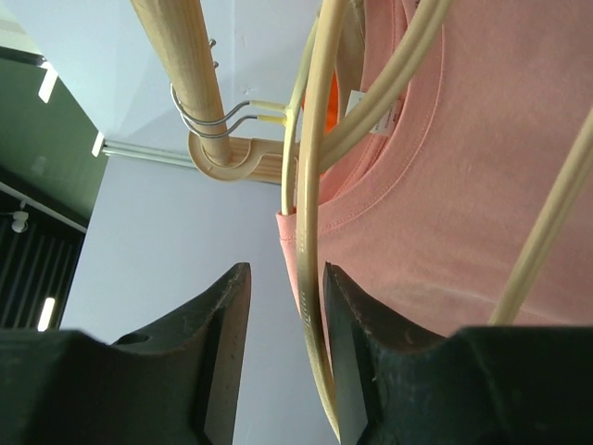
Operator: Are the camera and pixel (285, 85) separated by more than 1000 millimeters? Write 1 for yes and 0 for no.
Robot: 0
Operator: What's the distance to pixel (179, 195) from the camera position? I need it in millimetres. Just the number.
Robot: 996
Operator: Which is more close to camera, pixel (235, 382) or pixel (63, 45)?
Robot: pixel (235, 382)
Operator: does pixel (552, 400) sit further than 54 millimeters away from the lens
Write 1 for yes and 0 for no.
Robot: 0
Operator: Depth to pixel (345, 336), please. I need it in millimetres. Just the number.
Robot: 91
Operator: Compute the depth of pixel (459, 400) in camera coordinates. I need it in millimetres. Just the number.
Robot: 38
